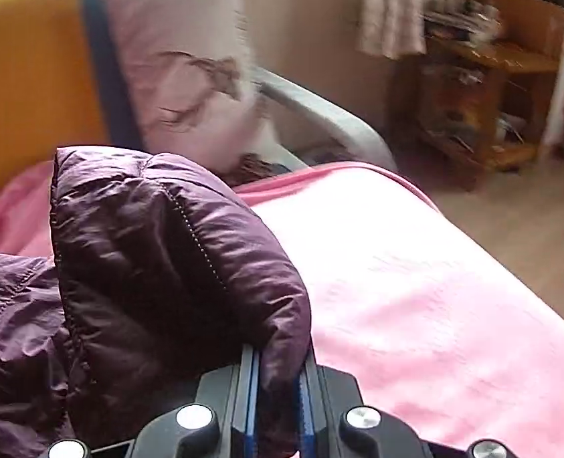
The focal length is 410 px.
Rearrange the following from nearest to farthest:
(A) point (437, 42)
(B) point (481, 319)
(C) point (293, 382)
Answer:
1. (C) point (293, 382)
2. (B) point (481, 319)
3. (A) point (437, 42)

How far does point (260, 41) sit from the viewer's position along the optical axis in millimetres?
1247

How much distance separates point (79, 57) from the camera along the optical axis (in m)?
0.771

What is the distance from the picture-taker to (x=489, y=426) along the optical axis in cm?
26.8

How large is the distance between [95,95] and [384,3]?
968mm

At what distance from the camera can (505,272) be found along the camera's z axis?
0.408m

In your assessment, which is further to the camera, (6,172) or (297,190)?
(6,172)

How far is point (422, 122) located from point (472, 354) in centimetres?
156.0

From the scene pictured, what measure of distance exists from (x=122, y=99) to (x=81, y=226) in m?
0.838

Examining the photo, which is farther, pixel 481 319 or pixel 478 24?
pixel 478 24

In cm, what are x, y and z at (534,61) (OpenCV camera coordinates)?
(100.0, -66.9, 128.8)

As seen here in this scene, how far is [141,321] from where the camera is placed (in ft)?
0.393

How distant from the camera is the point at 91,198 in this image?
12.2 cm

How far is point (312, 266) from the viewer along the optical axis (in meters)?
0.426

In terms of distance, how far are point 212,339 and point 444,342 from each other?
283 mm

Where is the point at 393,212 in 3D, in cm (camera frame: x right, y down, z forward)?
(14.1, -2.2, 50.5)

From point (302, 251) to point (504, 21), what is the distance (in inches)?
66.37

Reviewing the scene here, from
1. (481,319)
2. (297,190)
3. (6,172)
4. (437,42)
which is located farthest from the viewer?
(437,42)

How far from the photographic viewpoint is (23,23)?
690 millimetres

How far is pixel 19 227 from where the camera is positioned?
26.03 inches

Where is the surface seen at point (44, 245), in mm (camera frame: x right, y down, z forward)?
(-409, 26, 616)

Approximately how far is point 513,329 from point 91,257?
0.377 metres

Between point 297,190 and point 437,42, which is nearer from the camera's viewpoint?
point 297,190
